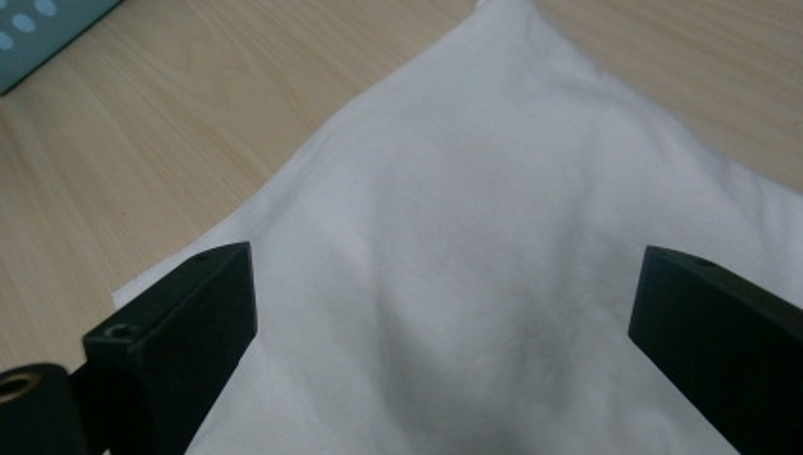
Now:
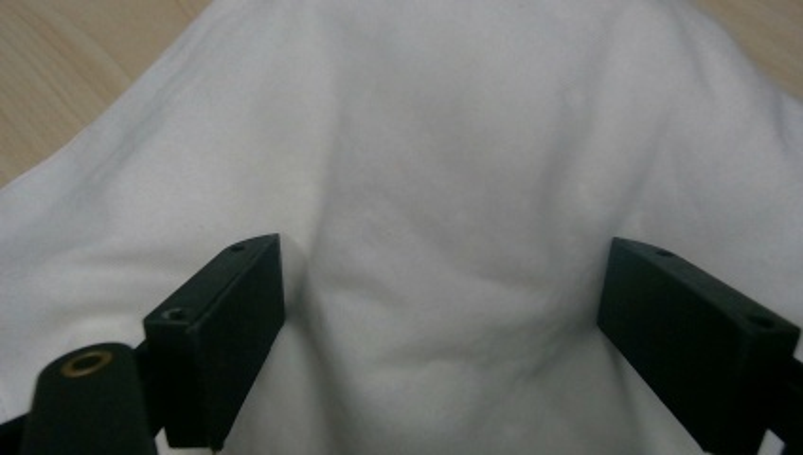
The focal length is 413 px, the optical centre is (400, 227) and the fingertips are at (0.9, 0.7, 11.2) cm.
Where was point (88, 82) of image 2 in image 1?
[242, 172]
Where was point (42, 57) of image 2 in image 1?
[213, 156]
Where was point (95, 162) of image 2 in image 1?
[255, 221]
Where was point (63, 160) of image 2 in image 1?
[233, 220]
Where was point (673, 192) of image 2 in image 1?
[660, 230]
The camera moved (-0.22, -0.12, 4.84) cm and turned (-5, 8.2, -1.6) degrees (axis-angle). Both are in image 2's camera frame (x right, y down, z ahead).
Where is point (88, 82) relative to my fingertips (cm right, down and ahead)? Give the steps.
Same point in image 1: (242, 172)
Lens distortion: small
With the camera's turn undone = (242, 172) rotated by (5, -8.2, 1.6) degrees = (169, 124)
Parallax in x = 169 − 88 = 81 px
Pixels from centre = 169 − 400 = -231 px
Depth = (focal length × move right − pixels from centre × move ahead) ÷ parallax = (413 × (-0.22) − (-231) × 4.84) ÷ 81 = (-90.86 − (-1118.04)) ÷ 81 = 1027.18 ÷ 81 = 12.7 cm
Right of the camera = (x − centre x) × depth ÷ focal length = (88 − 400) × 12.7 ÷ 413 = -9.6 cm
Down from the camera = (y − centre y) × depth ÷ focal length = (82 − 227) × 12.7 ÷ 413 = -4.5 cm
From the fingertips = (right, down, depth) − fingertips = (-9.6, -4.5, 12.7) − (0.9, 0.7, 11.2) = (-10.5, -5.2, 1.5) cm
Is that point where the fingertips would close? no
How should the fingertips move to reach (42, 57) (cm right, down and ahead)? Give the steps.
Same point in image 1: (213, 156)
Lens distortion: small
With the camera's turn undone = (213, 156) rotated by (5, -8.2, 1.6) degrees = (134, 104)
Parallax in x = 134 − 42 = 92 px
Pixels from centre = 134 − 400 = -266 px
Depth = (focal length × move right − pixels from centre × move ahead) ÷ parallax = (413 × (-0.22) − (-266) × 4.84) ÷ 92 = (-90.86 − (-1287.44)) ÷ 92 = 1196.58 ÷ 92 = 13.0 cm
Right of the camera = (x − centre x) × depth ÷ focal length = (42 − 400) × 13.0 ÷ 413 = -11.3 cm
Down from the camera = (y − centre y) × depth ÷ focal length = (57 − 227) × 13.0 ÷ 413 = -5.4 cm
From the fingertips = (right, down, depth) − fingertips = (-11.3, -5.4, 13.0) − (0.9, 0.7, 11.2) = (-12.2, -6.1, 1.8) cm
Is that point where the fingertips would close? no
